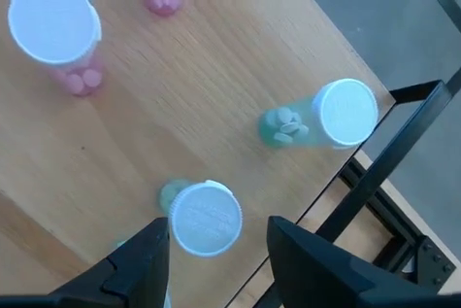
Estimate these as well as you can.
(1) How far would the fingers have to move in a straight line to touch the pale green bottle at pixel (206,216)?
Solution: about 0.008 m
